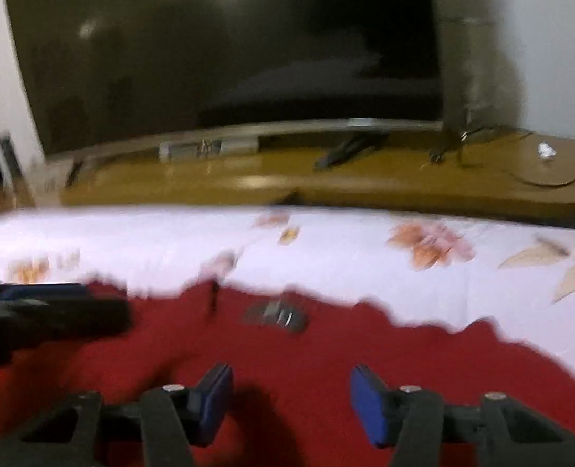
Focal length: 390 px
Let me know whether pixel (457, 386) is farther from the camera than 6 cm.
yes
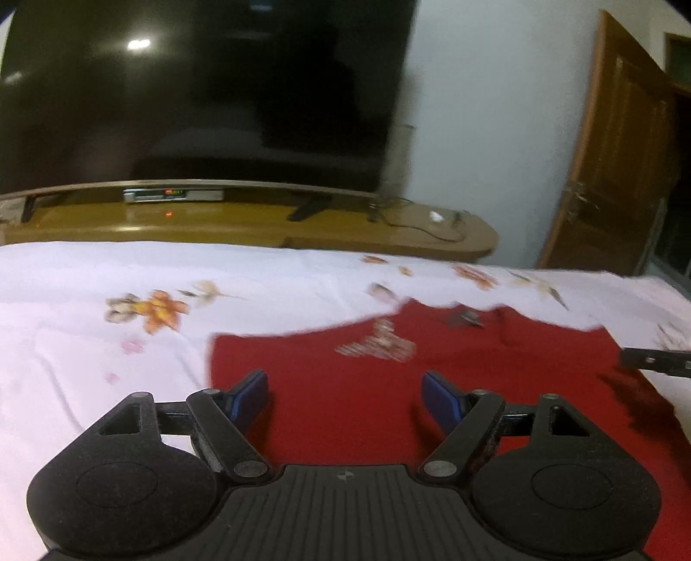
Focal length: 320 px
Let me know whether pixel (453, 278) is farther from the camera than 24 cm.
yes
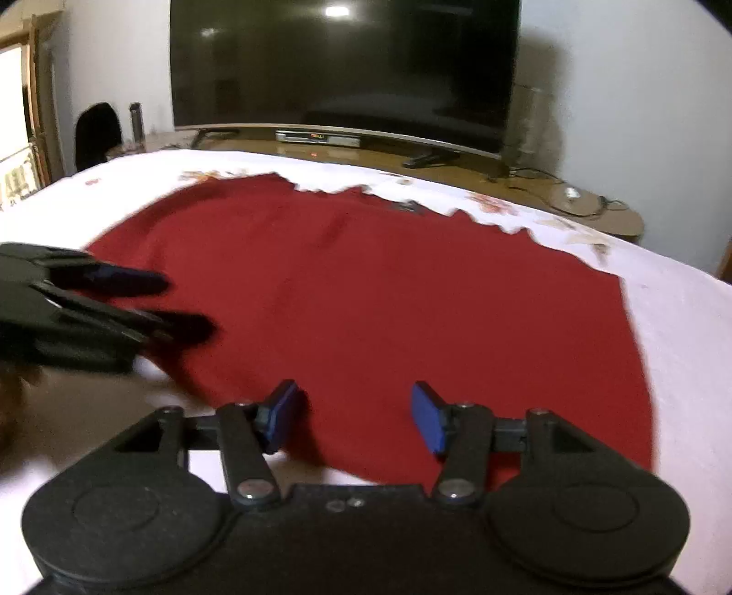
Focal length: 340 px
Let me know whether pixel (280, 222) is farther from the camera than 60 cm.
no
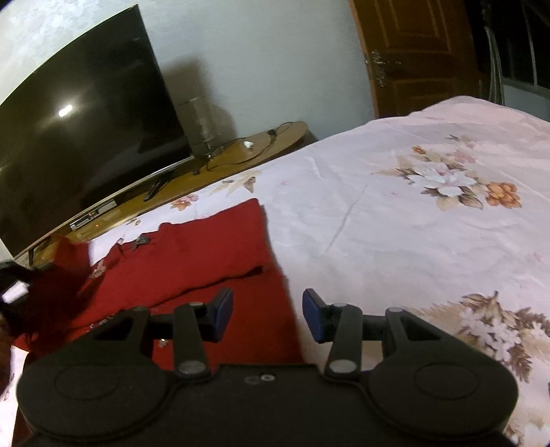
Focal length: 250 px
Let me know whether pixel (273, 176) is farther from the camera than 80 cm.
no
